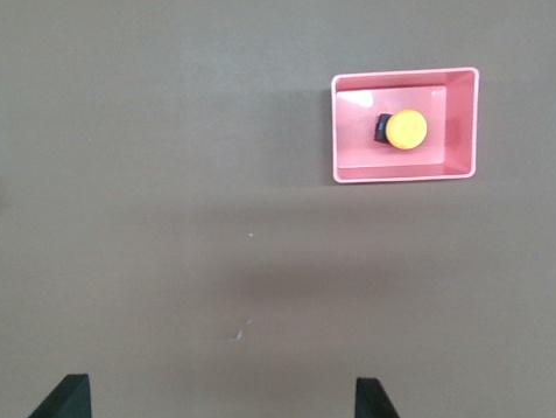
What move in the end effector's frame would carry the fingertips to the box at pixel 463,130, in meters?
Move the gripper 0.232 m to the right, 0.123 m up and 0.326 m forward.
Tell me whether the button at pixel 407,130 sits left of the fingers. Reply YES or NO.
NO
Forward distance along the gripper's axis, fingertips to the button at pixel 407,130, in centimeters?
29.8 cm more.
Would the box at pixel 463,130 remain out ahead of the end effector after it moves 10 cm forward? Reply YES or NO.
YES
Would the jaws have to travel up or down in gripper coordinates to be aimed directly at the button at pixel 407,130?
You'd move up.
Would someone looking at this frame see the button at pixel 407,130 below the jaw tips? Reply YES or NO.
NO.
